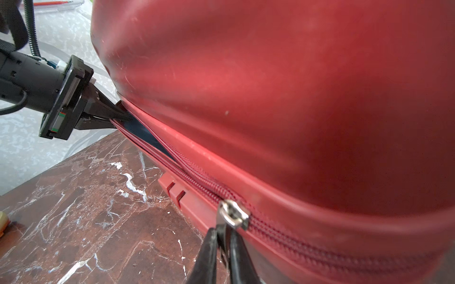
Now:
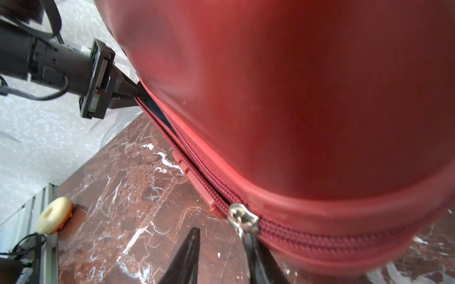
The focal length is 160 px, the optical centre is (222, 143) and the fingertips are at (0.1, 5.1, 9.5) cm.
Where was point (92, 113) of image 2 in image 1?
[54, 132]
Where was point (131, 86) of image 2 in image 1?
[106, 107]
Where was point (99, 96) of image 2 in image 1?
[65, 115]
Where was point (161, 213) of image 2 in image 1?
[109, 244]
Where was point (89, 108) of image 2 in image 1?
[51, 127]
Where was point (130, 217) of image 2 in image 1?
[72, 246]
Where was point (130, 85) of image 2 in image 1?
[105, 106]
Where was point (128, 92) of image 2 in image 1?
[102, 113]
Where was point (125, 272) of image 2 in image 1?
out of view
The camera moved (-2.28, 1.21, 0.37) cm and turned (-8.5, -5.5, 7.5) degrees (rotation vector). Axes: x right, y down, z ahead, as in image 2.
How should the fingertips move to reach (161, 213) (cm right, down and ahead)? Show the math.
Match in image 1: (109, 244)
Lens distortion: small, but non-square pixels can throw off triangulation
Estimated depth ≈ 25.1 cm
Right of the camera ≈ -9.5 cm
Down from the camera ≈ 10.3 cm
From the fingertips = (right, down, depth) − fingertips = (-9.5, 10.3, 25.1) − (0.1, 5.1, 9.5) = (-9.6, 5.2, 15.6) cm
Would closing now pinch that exact spot? no
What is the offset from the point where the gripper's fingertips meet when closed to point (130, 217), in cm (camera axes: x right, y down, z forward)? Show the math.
Match in image 1: (72, 246)
Lens distortion: small, but non-square pixels can throw off triangulation
Estimated depth ≈ 27.1 cm
Right of the camera ≈ -15.6 cm
Down from the camera ≈ 11.8 cm
From the fingertips = (right, down, depth) − fingertips = (-15.6, 11.8, 27.1) − (0.1, 5.1, 9.5) = (-15.7, 6.7, 17.6) cm
Would closing now pinch that exact spot? no
